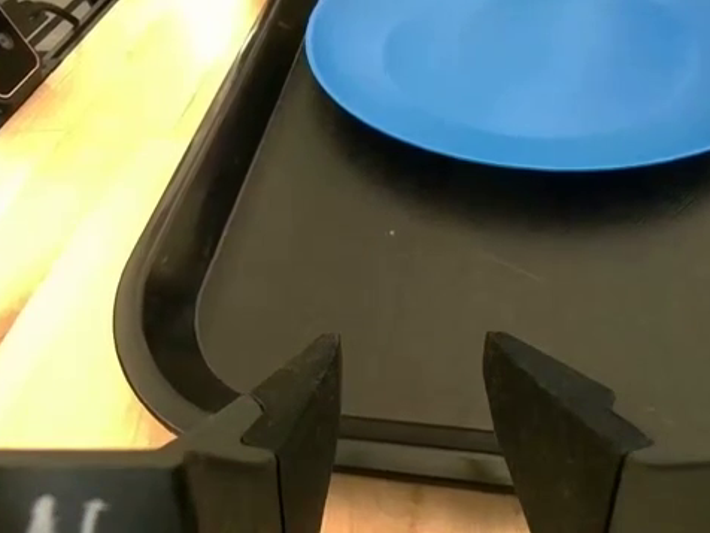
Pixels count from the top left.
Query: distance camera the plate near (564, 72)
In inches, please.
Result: 9.4
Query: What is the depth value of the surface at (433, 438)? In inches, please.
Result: 5.1
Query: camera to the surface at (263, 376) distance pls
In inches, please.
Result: 6.4
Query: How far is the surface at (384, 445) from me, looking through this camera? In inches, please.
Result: 4.8
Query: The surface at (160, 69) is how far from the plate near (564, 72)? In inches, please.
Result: 9.1
